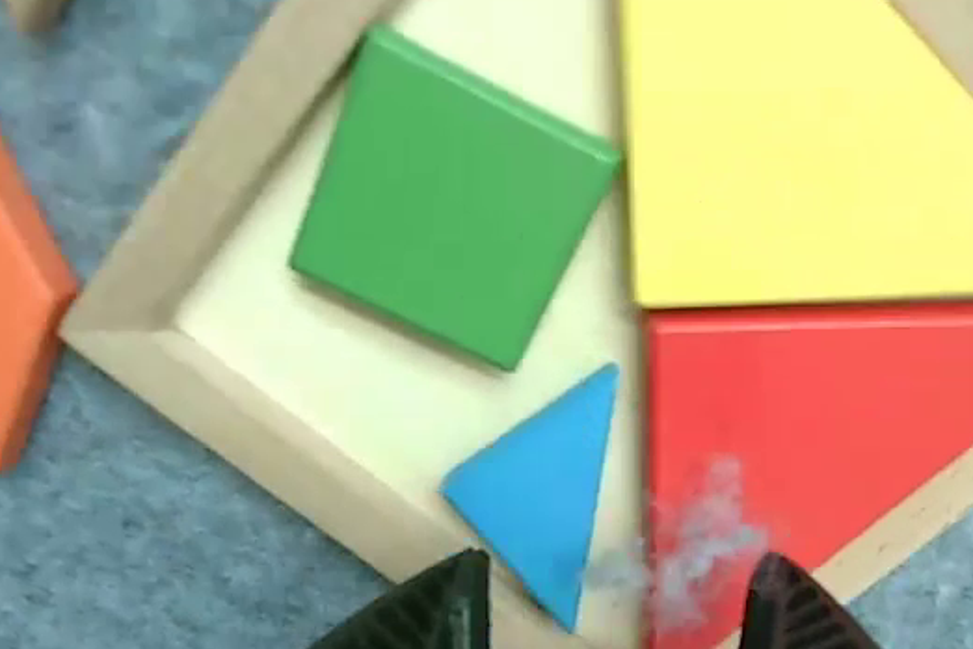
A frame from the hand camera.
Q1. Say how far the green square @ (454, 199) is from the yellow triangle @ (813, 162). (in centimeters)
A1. 4.8 centimeters

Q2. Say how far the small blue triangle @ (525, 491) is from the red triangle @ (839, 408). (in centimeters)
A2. 4.9 centimeters

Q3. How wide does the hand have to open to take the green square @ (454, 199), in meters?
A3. 0.035 meters

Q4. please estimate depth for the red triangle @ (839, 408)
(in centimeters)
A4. 12.5 centimeters

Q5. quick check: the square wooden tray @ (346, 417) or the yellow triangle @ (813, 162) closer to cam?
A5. the yellow triangle

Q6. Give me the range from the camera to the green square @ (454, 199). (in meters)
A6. 0.114 meters

